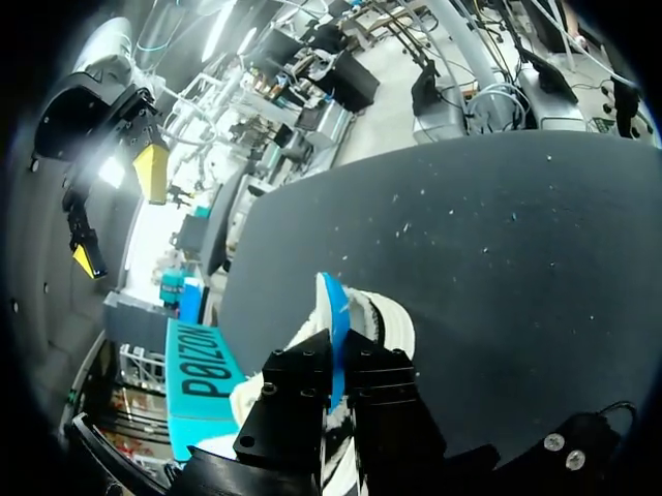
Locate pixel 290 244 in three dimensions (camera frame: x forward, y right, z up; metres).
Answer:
(0.343, -0.075, 0.016)

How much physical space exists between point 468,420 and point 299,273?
0.261 metres

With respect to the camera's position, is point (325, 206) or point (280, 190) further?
point (280, 190)

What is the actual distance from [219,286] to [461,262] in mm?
1350

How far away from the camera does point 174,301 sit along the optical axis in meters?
1.431

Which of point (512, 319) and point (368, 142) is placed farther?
point (368, 142)

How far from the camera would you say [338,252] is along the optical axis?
248 mm

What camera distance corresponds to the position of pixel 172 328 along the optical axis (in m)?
0.402

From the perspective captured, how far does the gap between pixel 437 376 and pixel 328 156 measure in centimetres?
188.8

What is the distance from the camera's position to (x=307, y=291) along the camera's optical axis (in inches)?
10.66

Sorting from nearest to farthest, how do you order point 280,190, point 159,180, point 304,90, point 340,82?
point 159,180 → point 280,190 → point 340,82 → point 304,90

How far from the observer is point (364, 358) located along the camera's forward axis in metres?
0.085

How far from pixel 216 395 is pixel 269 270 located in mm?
238

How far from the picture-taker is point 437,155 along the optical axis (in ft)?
0.603

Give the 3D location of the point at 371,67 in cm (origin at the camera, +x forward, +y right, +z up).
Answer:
(200.9, 43.7, 238.9)

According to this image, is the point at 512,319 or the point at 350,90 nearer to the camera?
the point at 512,319

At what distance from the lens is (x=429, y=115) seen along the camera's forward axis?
28.96 inches

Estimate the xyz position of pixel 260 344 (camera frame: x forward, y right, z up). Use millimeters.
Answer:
(327, -129, -150)

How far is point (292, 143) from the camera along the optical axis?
2.009 m

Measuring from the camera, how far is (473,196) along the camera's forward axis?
0.147 metres

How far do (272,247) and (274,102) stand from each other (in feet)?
6.732

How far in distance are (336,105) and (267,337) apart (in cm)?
204.6

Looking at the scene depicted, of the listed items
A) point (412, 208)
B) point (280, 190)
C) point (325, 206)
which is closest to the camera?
point (412, 208)
